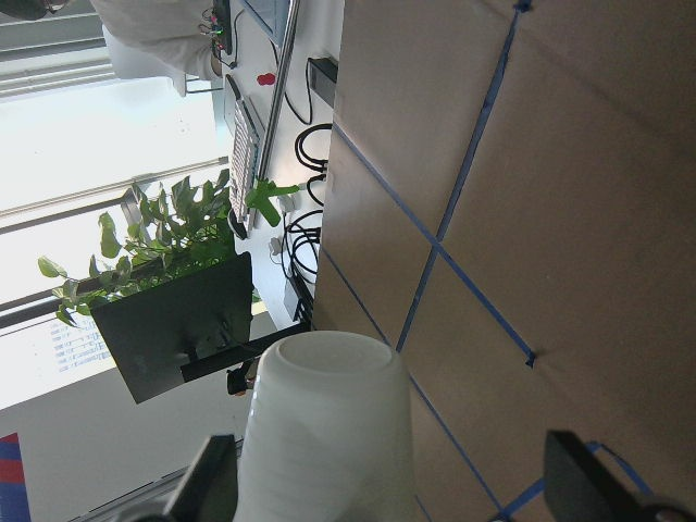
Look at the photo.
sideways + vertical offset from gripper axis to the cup 20 mm left and 3 mm up in the gripper's own frame.
